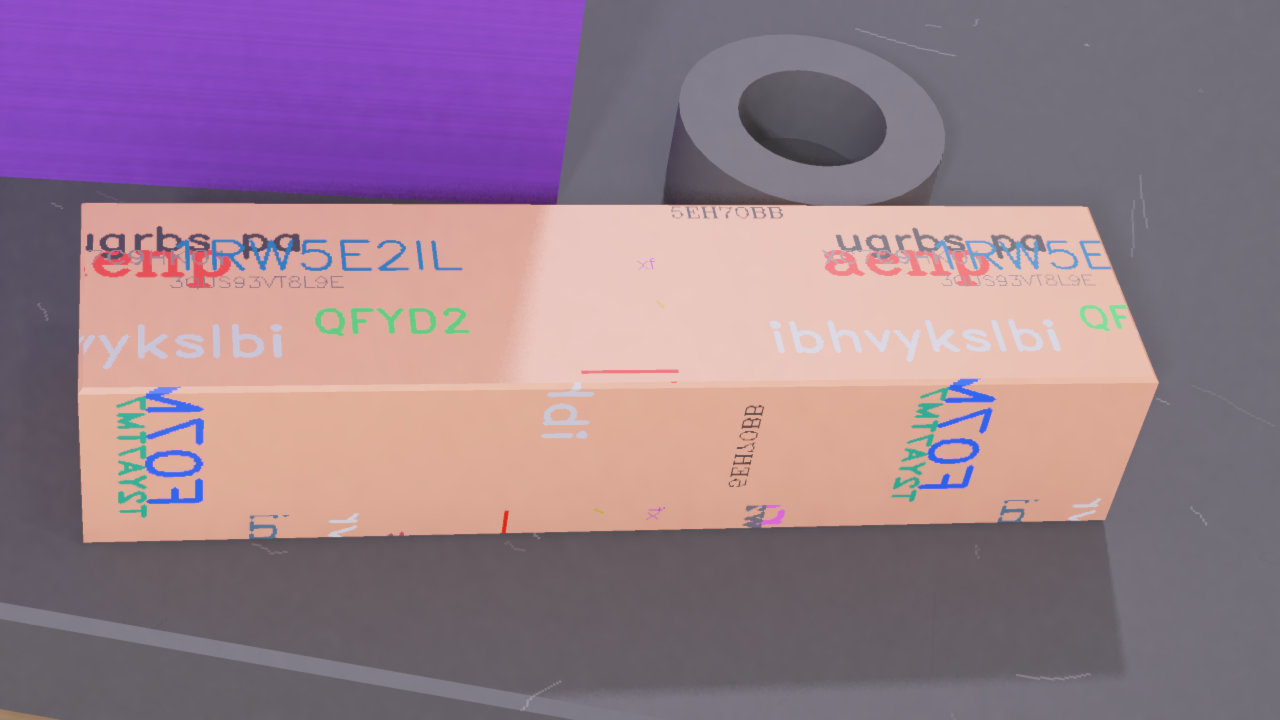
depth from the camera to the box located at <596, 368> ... 44 centimetres
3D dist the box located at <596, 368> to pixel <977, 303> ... 8 centimetres
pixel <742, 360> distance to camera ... 44 centimetres
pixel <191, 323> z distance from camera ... 43 centimetres
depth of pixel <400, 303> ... 44 centimetres
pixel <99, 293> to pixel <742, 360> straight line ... 11 centimetres
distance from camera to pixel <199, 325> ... 43 centimetres
